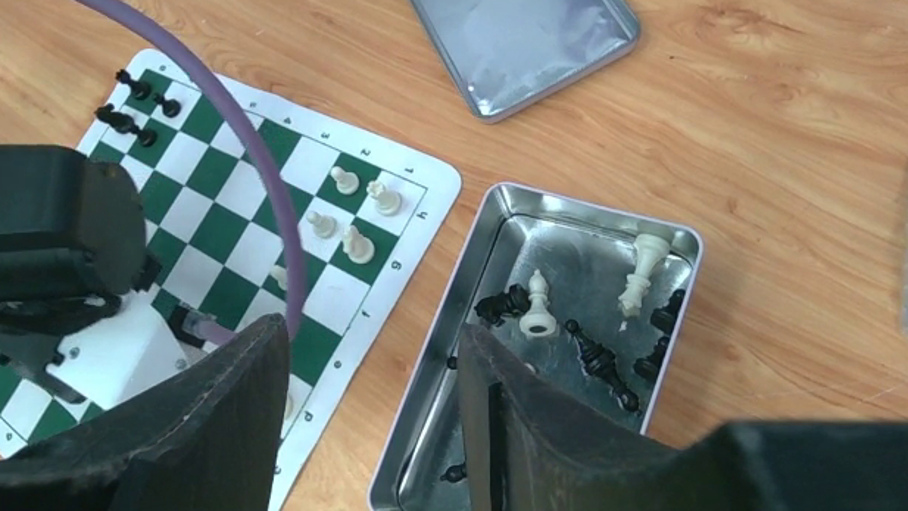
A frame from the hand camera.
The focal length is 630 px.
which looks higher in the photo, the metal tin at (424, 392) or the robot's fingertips The robot's fingertips.
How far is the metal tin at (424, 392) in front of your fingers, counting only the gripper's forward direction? 8.4 cm.
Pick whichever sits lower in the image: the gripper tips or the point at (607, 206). The gripper tips.
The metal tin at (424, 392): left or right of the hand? Right.
